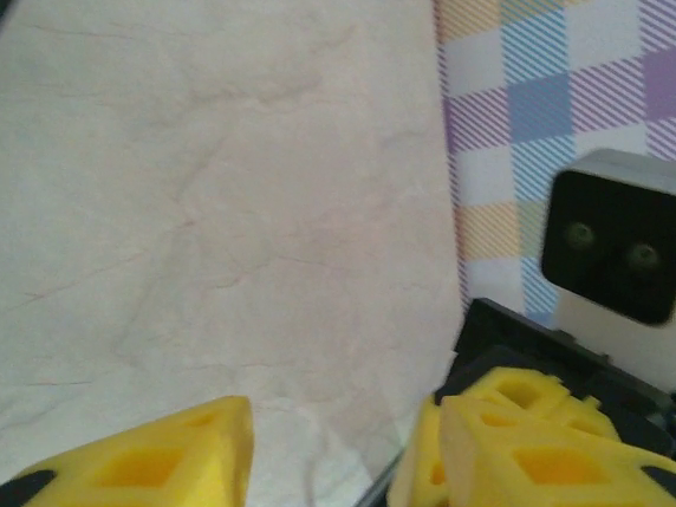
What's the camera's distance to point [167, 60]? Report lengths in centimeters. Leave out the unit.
28.0
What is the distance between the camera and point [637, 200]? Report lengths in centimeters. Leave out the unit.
12.1
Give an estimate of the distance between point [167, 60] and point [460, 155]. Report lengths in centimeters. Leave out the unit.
55.7
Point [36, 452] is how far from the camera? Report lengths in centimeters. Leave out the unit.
21.4
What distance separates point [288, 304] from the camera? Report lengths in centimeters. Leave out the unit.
36.9
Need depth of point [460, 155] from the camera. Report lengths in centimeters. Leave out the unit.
74.6
